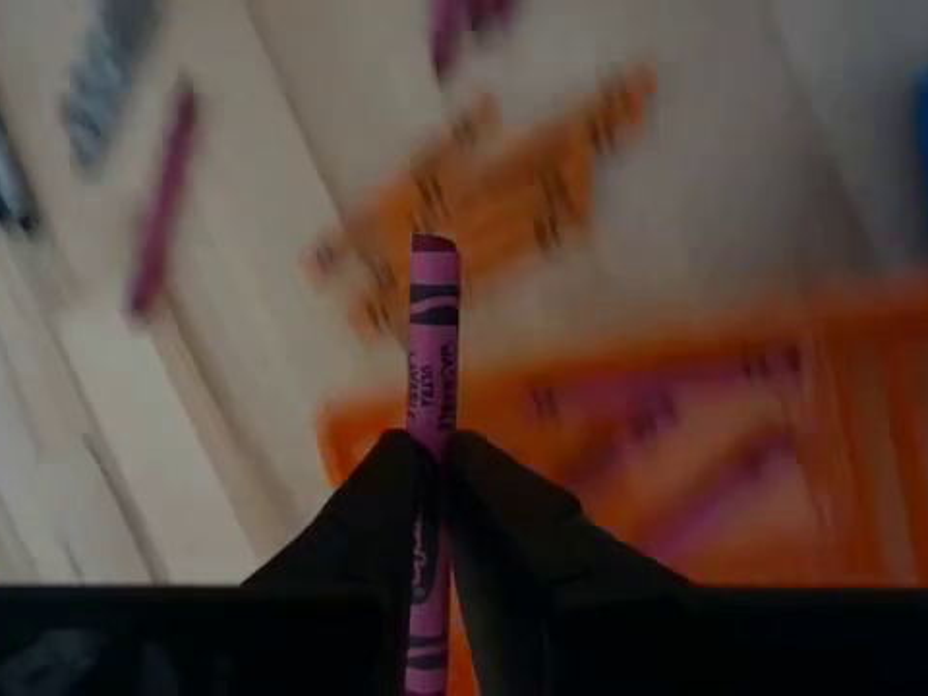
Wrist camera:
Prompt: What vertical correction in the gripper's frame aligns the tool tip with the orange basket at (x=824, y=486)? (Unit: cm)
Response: Down by 4.6 centimetres.

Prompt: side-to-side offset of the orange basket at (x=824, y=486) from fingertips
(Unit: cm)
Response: Right by 12.3 centimetres.

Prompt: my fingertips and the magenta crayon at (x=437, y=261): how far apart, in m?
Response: ~0.036 metres.

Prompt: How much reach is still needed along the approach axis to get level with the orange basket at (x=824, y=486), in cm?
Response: ~6.6 centimetres.

